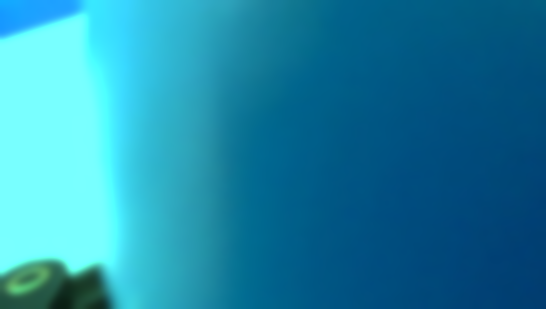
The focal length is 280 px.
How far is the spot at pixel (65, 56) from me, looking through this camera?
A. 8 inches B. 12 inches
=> B. 12 inches
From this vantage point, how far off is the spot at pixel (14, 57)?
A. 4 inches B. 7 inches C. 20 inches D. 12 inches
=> D. 12 inches
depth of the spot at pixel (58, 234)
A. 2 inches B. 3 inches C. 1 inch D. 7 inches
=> D. 7 inches
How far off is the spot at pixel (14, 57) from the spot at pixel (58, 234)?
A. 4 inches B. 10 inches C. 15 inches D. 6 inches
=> B. 10 inches
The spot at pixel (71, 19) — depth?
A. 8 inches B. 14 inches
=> B. 14 inches
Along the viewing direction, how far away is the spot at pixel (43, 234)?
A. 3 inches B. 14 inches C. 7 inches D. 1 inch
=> C. 7 inches
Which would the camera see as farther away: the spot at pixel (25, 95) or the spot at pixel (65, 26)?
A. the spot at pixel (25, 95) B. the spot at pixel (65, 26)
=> B. the spot at pixel (65, 26)
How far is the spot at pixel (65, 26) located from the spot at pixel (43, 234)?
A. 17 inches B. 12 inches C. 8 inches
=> B. 12 inches
